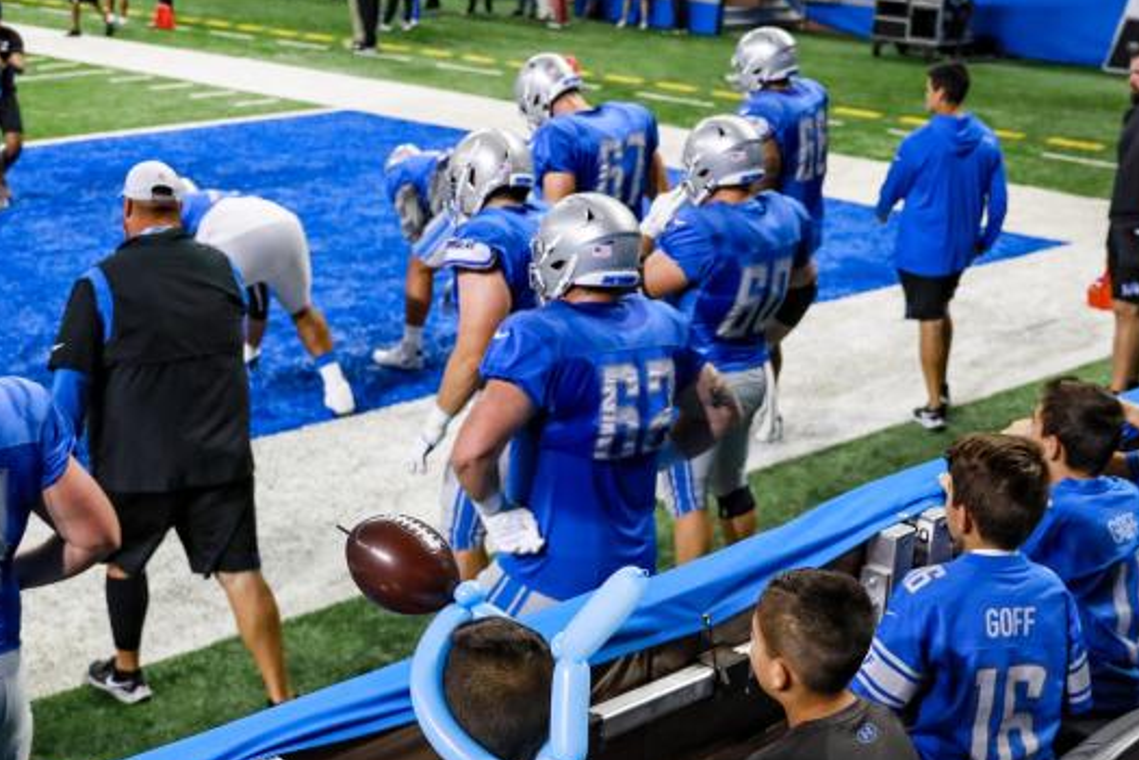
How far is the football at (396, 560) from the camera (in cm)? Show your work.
Edges: (346, 564), (458, 565)
True size ≈ 20.3 cm
Size in pixels = √((458 − 346)² + (565 − 564)²) = 112 px
Focal length ≈ 1620 px
Depth = focal length × true size ÷ size in pixels = 1620 × 20.3 ÷ 112 = 293.6 cm
